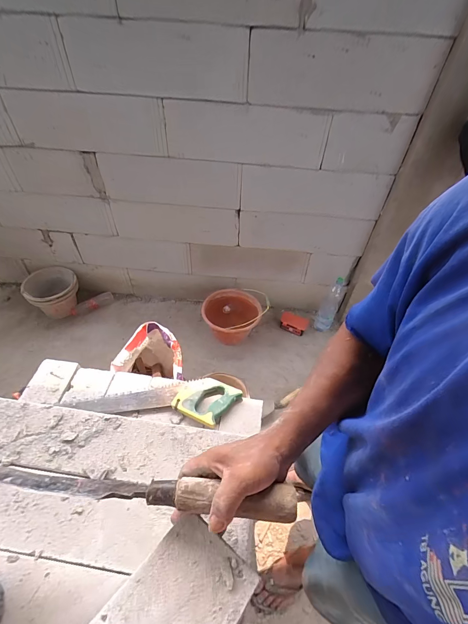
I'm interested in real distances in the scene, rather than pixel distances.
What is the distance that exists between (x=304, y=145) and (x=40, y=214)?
1.210m

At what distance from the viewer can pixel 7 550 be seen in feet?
1.352

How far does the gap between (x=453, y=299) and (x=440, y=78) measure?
1080mm

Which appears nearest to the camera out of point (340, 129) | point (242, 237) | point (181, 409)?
point (181, 409)

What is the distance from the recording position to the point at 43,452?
0.494 meters

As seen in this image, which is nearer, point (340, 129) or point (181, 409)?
point (181, 409)

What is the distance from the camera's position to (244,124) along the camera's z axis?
1023 millimetres

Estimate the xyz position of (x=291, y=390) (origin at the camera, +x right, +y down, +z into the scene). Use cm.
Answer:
(27.4, 36.9, 145.5)

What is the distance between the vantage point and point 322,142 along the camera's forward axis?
1137 millimetres

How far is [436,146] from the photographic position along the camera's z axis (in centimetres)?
102.7

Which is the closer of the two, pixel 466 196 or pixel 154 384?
pixel 466 196

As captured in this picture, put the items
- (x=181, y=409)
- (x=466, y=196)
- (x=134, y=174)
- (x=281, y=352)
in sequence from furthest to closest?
(x=281, y=352) → (x=134, y=174) → (x=181, y=409) → (x=466, y=196)

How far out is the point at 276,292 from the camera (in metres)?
1.724

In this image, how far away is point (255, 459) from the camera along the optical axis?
338mm

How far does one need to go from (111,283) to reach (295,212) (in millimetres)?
1095

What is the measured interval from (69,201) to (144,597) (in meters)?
1.445

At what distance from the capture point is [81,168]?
125.6cm

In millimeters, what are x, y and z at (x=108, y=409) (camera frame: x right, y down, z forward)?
(-302, 234, 743)

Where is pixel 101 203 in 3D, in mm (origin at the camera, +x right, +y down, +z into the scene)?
(-594, -487, 1375)

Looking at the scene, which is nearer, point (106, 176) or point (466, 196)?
point (466, 196)

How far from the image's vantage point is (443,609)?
0.214m

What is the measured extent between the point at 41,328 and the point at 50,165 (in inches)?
32.29

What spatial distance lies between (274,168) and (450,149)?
592mm
